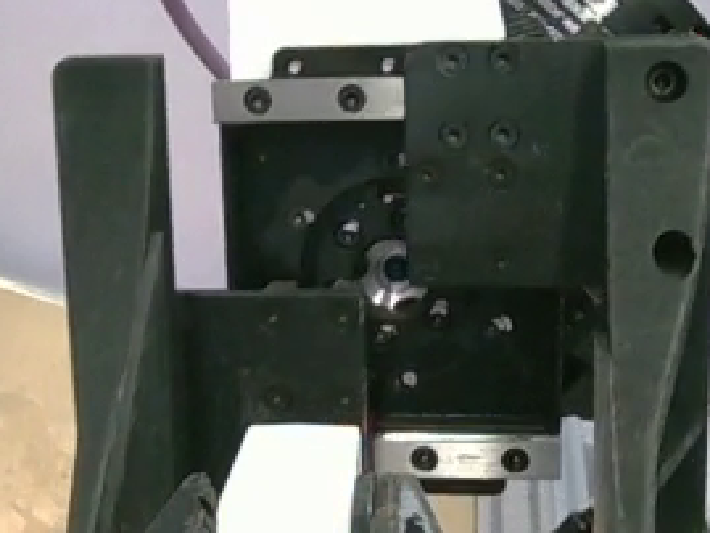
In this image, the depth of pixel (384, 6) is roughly 0.243 m.
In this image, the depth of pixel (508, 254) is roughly 0.231 m.
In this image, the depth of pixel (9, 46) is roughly 0.807 m.
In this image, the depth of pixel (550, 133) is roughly 0.226 m.
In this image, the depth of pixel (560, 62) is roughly 0.224 m.
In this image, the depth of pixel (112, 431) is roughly 0.200 m.
